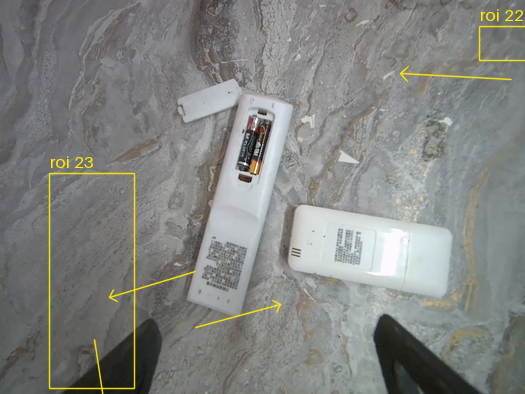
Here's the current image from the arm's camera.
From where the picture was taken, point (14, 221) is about 23.3 centimeters away.
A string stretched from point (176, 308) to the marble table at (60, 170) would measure 18.0 centimeters.
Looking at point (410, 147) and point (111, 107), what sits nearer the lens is point (410, 147).
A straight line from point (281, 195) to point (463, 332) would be 18.7 centimeters long.
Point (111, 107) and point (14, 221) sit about 15.0 centimeters from each other.
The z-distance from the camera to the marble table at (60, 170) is 23.3 centimeters.
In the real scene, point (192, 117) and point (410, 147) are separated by 20.2 centimeters, point to point.
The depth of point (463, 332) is 17.9 centimeters.
